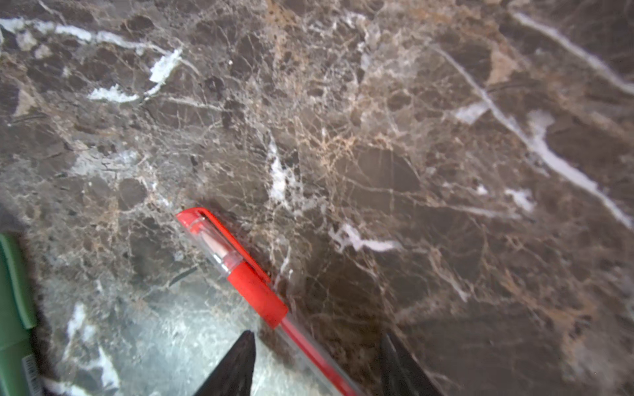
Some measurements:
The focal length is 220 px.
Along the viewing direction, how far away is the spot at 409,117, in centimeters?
About 10.4 centimeters

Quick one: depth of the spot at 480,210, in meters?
About 0.099 meters

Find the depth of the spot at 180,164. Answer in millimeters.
About 114 millimeters

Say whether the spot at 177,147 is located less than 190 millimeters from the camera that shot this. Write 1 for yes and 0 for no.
1

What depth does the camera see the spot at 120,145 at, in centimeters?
About 11.9 centimeters

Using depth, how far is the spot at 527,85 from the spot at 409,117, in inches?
About 2.1 inches

